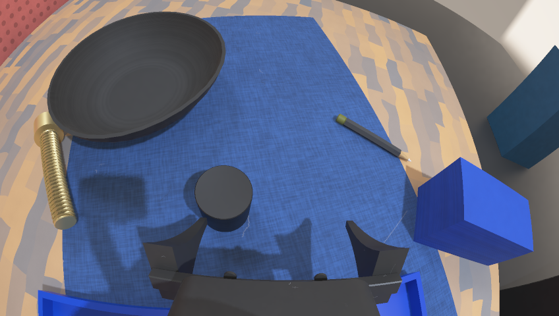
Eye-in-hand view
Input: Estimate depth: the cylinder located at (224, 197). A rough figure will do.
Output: 14cm
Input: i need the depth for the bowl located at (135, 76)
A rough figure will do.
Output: 21cm
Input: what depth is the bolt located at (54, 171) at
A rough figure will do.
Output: 13cm
